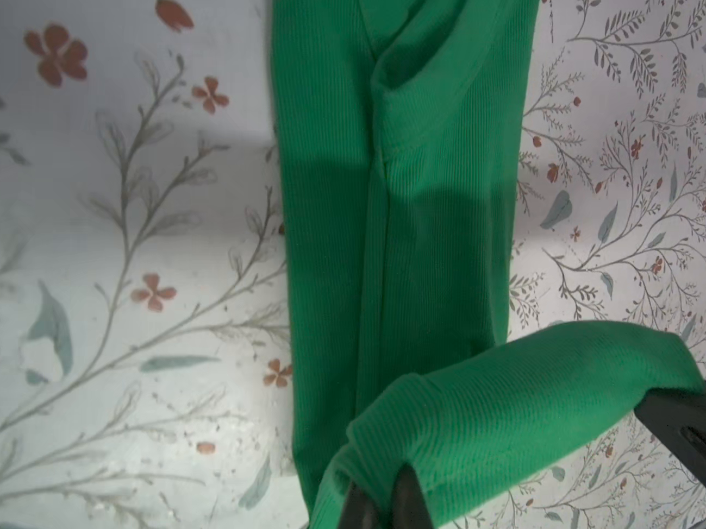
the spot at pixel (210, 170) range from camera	6 in
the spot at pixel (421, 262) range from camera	7 in
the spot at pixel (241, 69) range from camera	6 in
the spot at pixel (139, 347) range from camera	6 in
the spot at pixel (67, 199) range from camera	6 in
